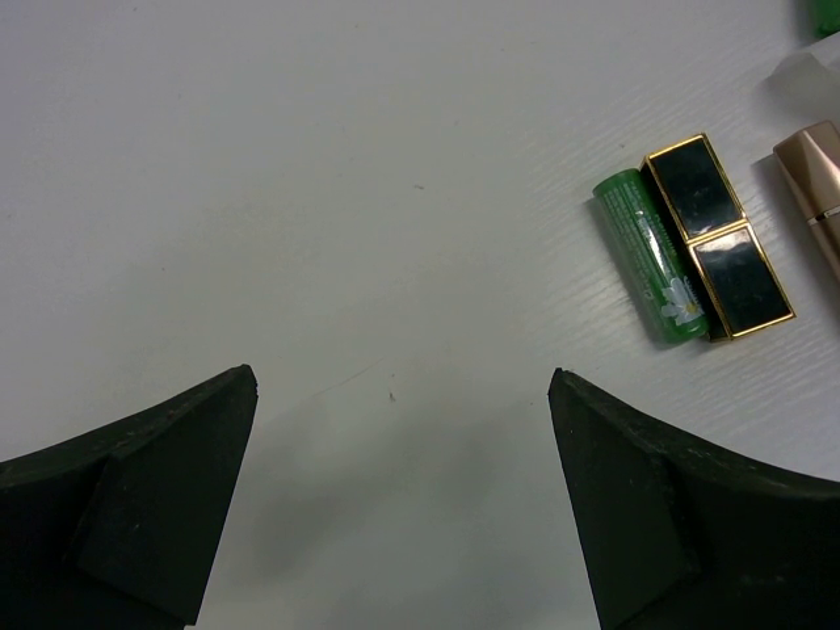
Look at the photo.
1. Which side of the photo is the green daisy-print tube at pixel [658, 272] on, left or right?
right
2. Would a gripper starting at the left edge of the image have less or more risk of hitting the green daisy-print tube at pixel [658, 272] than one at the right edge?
less
